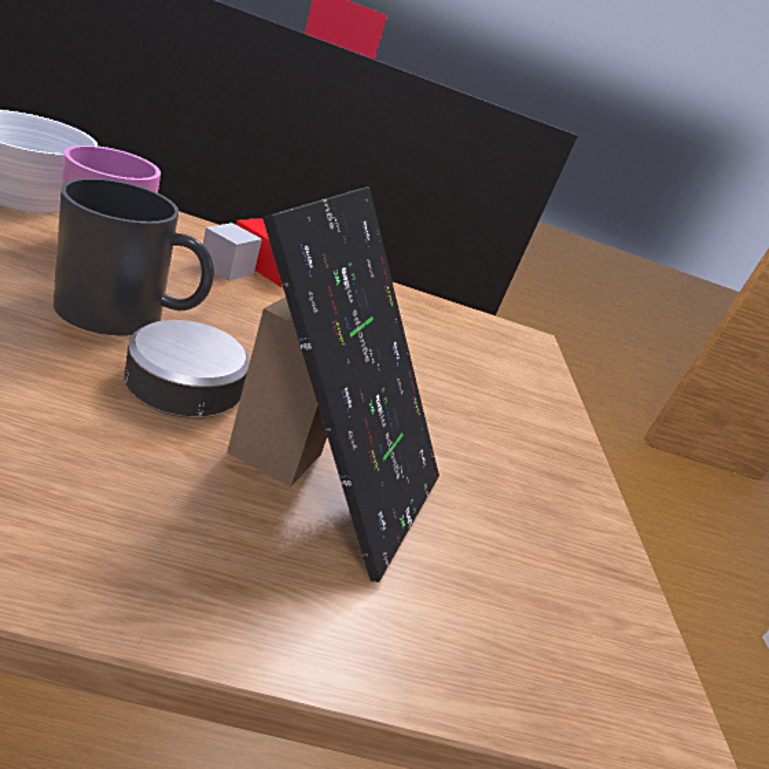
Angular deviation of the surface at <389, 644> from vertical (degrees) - 90 deg
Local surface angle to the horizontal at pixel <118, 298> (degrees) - 90 deg
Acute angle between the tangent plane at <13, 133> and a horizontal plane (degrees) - 76 deg
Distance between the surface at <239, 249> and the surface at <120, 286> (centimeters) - 17.7 centimeters
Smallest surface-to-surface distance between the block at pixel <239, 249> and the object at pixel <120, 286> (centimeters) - 10.2 centimeters
